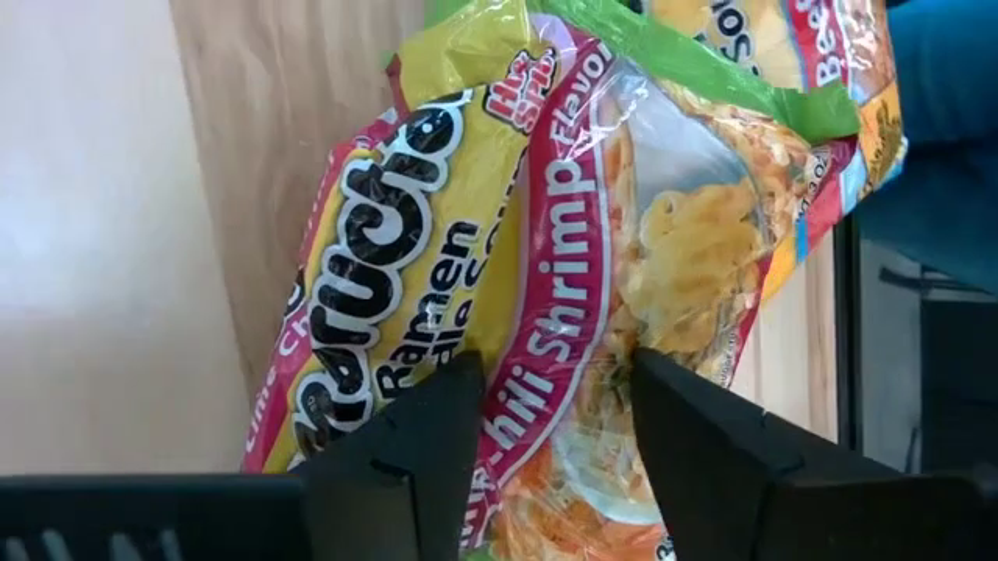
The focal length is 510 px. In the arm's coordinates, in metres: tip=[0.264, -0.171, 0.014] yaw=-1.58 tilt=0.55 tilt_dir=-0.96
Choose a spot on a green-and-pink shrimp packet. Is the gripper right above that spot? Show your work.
Green-and-pink shrimp packet: at (515, 265)
Going straight down, the gripper lands at: (550, 372)
Offset right in the image: about -0.007 m
Offset up in the image: about 0.023 m
Image right, in the arm's axes = (cos(yaw), sin(yaw)) = (cos(-1.58), sin(-1.58)) = (-0.009, -1.000)
Image up, in the arm's axes = (-sin(yaw), cos(yaw)) = (1.000, -0.009)
Move = offset right * image right + offset up * image up = -0.007 * (-0.009, -1.000) + 0.023 * (1.000, -0.009) = (0.023, 0.007) m
Target = tip + move = (0.264, -0.171) + (0.023, 0.007) = (0.287, -0.164) m
Distance to move = sqrt(0.023^2 + 0.007^2) = 0.024 m
Lined up (within 0.02 m)? 0.024 >= 0.02, so no
